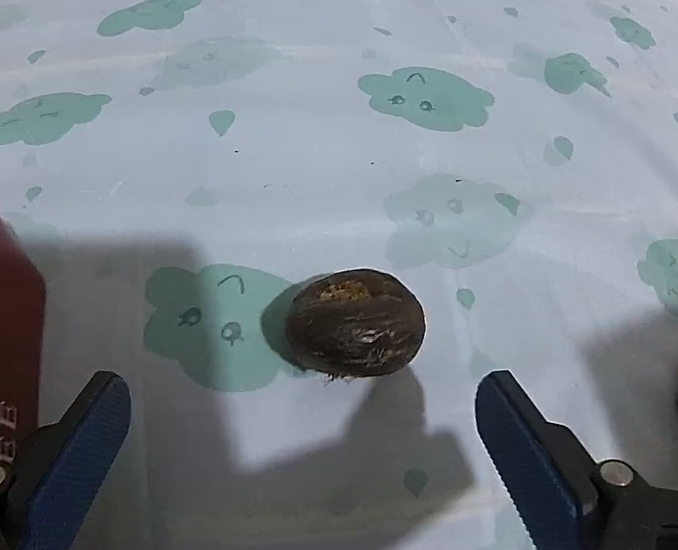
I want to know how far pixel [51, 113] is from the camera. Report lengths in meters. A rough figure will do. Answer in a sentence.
Relative to the camera, pixel [51, 113] sits at a depth of 0.19 meters.
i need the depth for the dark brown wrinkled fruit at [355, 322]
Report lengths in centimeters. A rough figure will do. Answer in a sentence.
The dark brown wrinkled fruit at [355, 322] appears at a camera distance of 12 centimeters.
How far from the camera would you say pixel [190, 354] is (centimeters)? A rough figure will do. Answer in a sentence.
Pixel [190, 354] lies at roughly 14 centimeters from the camera.
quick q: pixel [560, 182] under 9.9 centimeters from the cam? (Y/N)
N
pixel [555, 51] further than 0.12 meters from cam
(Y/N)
Y
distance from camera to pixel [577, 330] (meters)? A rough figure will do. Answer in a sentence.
In this image, the depth of pixel [577, 330] is roughly 0.17 meters.
